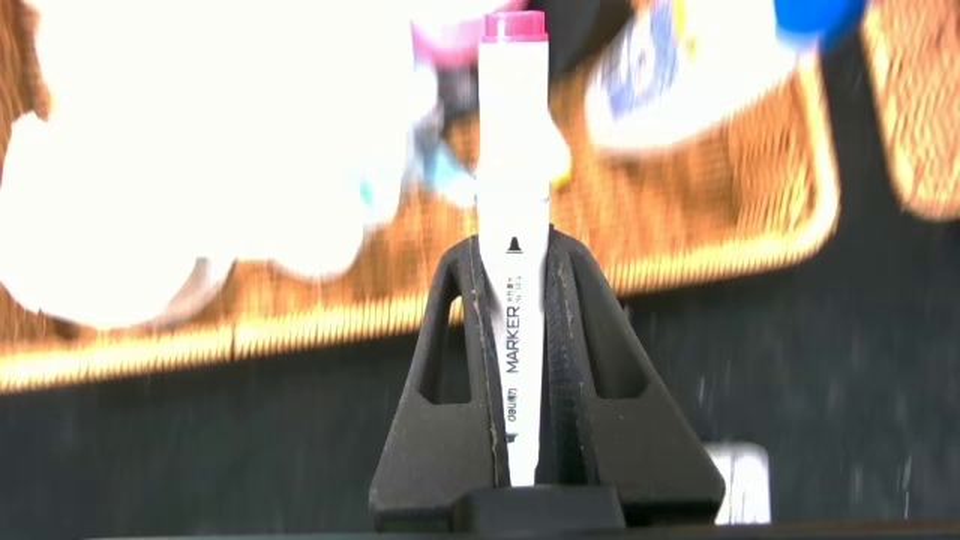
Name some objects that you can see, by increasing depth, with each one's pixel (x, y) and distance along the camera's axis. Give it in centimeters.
pink object: [506, 27]; 8.9 cm
white plastic object: [677, 69]; 18.0 cm
white plastic object: [318, 231]; 20.0 cm
white plastic object: [425, 99]; 20.1 cm
pink object: [453, 44]; 20.3 cm
wicker basket: [758, 192]; 24.8 cm
wicker basket: [912, 48]; 28.0 cm

